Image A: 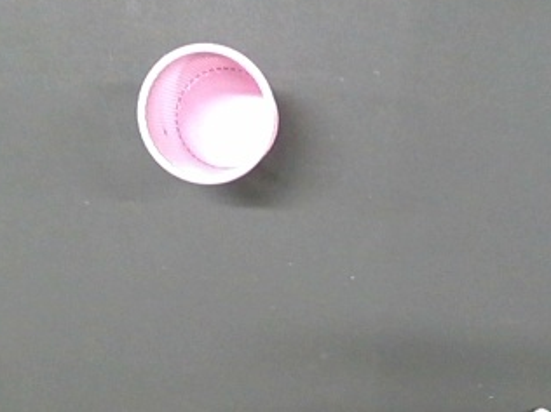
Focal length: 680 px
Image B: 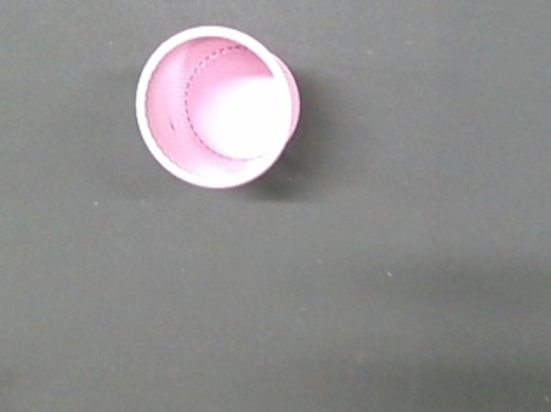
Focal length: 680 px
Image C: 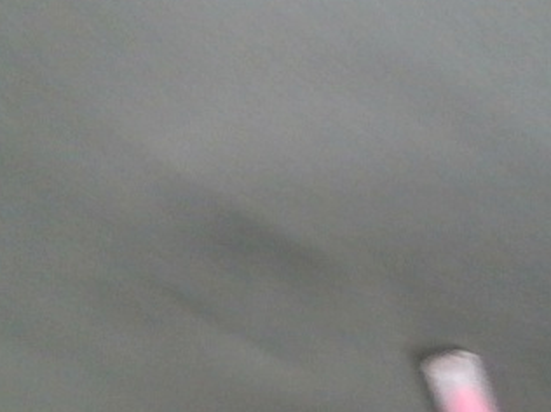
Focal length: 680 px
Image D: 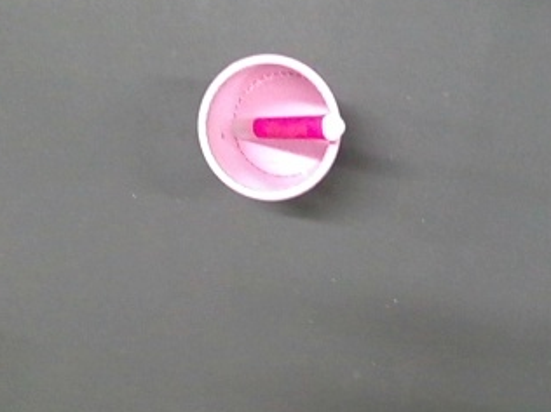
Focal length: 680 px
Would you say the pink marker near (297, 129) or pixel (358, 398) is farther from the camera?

Pixel (358, 398)

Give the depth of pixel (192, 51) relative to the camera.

529 mm

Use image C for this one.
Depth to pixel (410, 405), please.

216 mm

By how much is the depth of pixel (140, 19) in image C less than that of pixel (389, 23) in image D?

304 mm

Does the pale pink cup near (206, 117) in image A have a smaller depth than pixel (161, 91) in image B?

Nope

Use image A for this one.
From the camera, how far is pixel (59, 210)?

564 mm

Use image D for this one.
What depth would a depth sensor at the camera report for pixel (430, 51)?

507 mm

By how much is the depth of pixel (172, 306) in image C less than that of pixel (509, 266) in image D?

294 mm

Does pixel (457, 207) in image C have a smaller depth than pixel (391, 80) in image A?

Yep

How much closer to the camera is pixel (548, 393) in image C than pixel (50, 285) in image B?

328 mm

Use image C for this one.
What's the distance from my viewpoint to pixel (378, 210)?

203 mm

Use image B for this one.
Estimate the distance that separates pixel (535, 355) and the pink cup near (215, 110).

300 mm

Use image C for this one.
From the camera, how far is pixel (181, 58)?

204 mm

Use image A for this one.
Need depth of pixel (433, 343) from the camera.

552 mm

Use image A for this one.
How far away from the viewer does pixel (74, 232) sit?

565 mm

